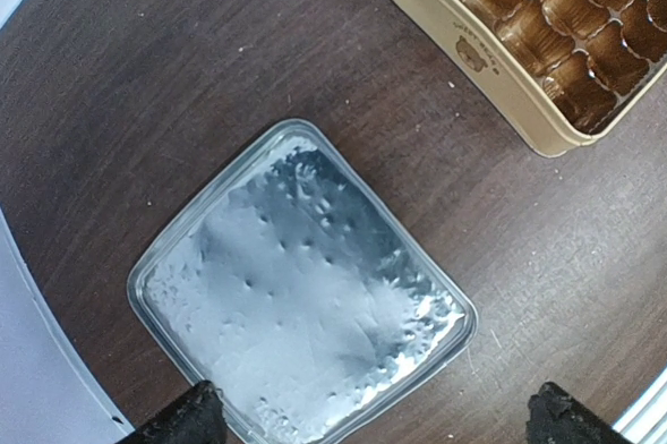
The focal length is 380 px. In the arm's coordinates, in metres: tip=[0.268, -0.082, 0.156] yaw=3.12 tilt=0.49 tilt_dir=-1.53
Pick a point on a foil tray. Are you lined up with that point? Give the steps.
Foil tray: pixel (285, 291)
Where the gripper would land: (383, 310)
Offset right in the picture ~ -0.063 m
Offset up in the picture ~ 0.012 m
Picture right, in the arm's axes = (cos(yaw), sin(yaw)) = (cos(3.12), sin(3.12)) = (-1.000, 0.022)
Picture up, in the arm's axes = (-sin(yaw), cos(yaw)) = (-0.022, -1.000)
Move = offset right * picture right + offset up * picture up = -0.063 * (-1.000, 0.022) + 0.012 * (-0.022, -1.000) = (0.063, -0.013) m
Target = tip + move = (0.268, -0.082) + (0.063, -0.013) = (0.331, -0.095) m
Distance to move = sqrt(0.063**2 + (-0.013)**2) = 0.064 m
Lined up (within 0.02 m)? 0.064 >= 0.02, so no
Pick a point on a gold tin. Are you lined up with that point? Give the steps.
Gold tin: pixel (516, 14)
Where the gripper would land: (383, 310)
Offset right in the picture ~ 0.085 m
Offset up in the picture ~ 0.185 m
Picture right, in the arm's axes = (cos(yaw), sin(yaw)) = (cos(3.12), sin(3.12)) = (-1.000, 0.022)
Picture up, in the arm's axes = (-sin(yaw), cos(yaw)) = (-0.022, -1.000)
Move = offset right * picture right + offset up * picture up = 0.085 * (-1.000, 0.022) + 0.185 * (-0.022, -1.000) = (-0.089, -0.183) m
Target = tip + move = (0.268, -0.082) + (-0.089, -0.183) = (0.179, -0.265) m
Distance to move = sqrt((-0.089)**2 + (-0.183)**2) = 0.203 m
Lined up (within 0.02 m)? 0.203 >= 0.02, so no
